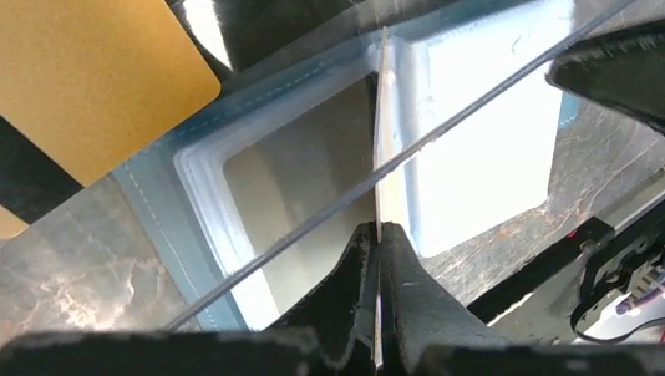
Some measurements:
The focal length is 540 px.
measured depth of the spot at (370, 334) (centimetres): 7.9
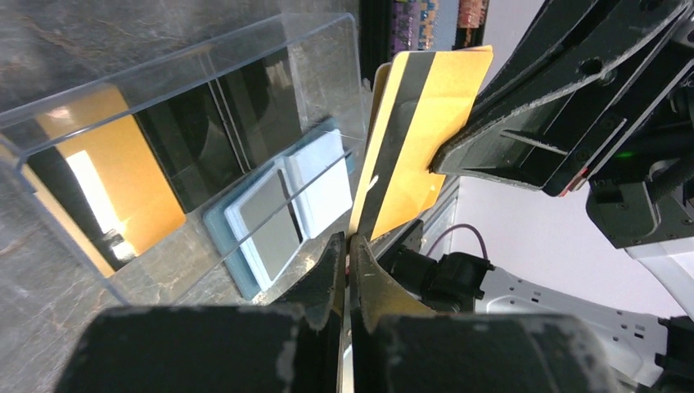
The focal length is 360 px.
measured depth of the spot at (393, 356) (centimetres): 3.2
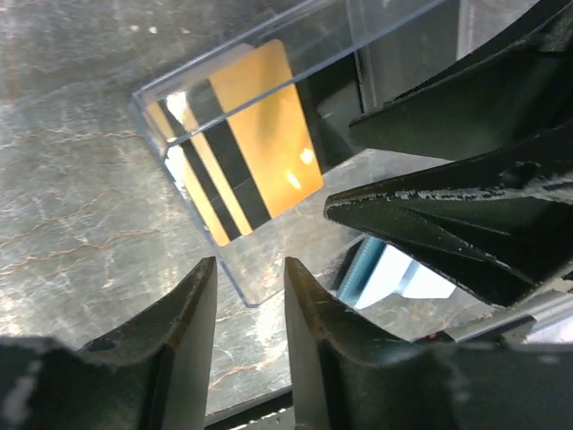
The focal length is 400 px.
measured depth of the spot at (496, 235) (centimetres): 14.6
